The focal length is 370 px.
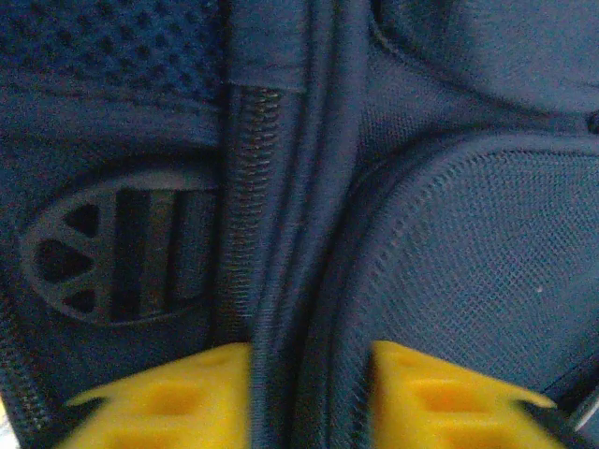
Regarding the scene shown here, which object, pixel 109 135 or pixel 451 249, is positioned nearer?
pixel 109 135

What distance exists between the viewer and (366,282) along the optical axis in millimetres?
83

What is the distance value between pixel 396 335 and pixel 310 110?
0.060m

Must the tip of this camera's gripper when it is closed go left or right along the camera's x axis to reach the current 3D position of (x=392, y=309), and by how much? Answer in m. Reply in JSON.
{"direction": "right", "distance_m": 0.021}

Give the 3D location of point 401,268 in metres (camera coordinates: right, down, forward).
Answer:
(0.023, 0.011, 0.089)

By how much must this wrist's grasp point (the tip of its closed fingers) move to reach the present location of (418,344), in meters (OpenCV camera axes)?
(0.030, -0.002, 0.007)

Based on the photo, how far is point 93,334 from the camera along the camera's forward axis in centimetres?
7.9

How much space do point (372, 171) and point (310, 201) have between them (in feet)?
0.068

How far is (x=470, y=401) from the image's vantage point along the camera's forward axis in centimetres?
6.9

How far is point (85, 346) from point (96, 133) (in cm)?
4.6

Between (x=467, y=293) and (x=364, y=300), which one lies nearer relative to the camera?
(x=364, y=300)

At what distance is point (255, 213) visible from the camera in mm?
77

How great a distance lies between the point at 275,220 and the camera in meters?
0.079

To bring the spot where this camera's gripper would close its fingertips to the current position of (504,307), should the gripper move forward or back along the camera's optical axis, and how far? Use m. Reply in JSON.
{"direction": "forward", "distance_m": 0.018}

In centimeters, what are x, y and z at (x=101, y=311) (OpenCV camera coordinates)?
(-4.2, 1.8, 7.5)

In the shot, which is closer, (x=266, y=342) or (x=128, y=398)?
(x=128, y=398)

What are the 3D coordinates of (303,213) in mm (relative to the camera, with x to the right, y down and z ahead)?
(0, -2, 81)

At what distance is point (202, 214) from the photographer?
0.263 ft

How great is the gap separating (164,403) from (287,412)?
38 mm

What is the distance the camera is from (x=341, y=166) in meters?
0.081

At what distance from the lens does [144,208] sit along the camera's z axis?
2.92 inches

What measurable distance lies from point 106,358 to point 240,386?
3.1cm

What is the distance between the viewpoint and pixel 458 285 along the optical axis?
101 mm

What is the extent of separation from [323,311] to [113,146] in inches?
2.24

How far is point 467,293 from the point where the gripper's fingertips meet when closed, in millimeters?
49
